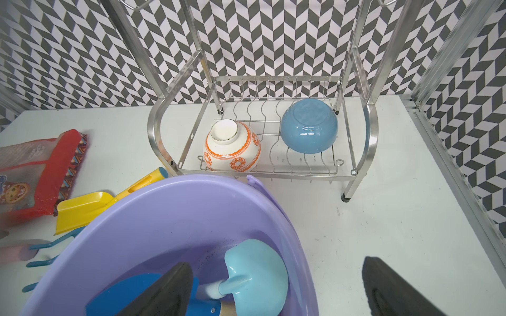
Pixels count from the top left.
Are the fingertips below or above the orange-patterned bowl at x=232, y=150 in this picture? below
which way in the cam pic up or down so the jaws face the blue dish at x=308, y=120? up
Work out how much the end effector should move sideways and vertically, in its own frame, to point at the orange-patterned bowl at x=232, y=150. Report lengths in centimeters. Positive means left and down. [5.9, 2.2]
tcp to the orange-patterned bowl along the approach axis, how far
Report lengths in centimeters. 21.0
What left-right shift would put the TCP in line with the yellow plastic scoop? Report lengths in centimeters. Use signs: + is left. 36.7
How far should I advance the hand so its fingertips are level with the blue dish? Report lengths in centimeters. 25.5
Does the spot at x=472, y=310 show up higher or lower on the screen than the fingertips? lower
